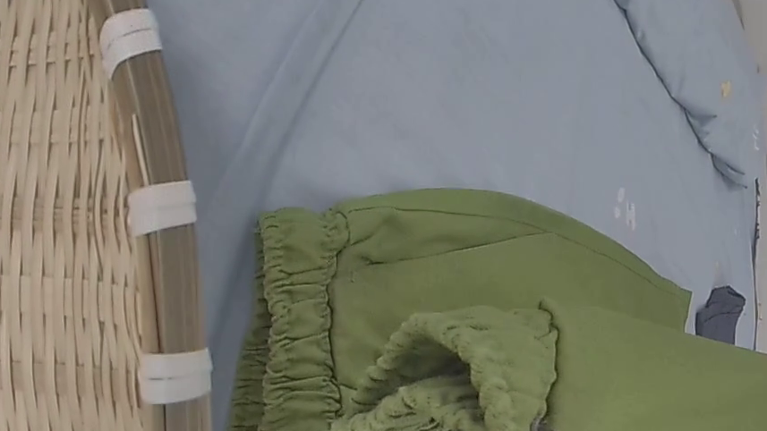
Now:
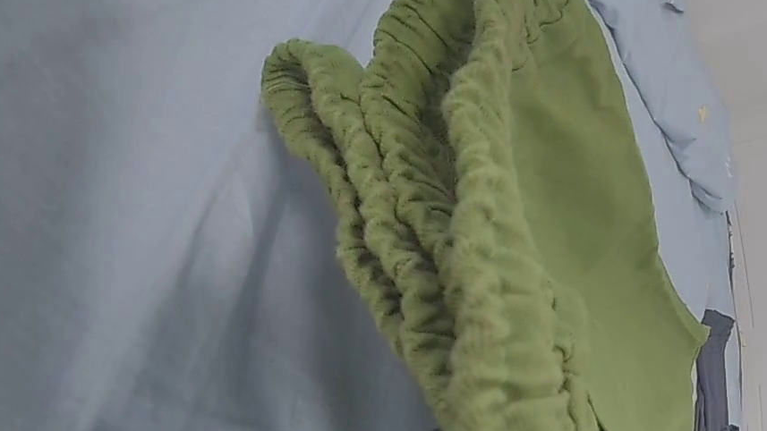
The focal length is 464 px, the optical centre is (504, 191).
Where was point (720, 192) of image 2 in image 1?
[744, 167]
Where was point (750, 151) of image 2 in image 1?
out of view
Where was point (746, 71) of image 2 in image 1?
out of view
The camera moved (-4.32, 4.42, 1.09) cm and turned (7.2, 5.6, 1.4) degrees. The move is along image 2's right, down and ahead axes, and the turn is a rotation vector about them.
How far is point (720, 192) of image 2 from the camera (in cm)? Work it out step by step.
Match in image 1: (744, 167)
Lens distortion: too large to triangulate
Depth by eye ≈ 80.1 cm
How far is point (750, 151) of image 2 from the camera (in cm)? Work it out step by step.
Match in image 1: out of view, so can't triangulate
Depth by eye ≈ 123.1 cm
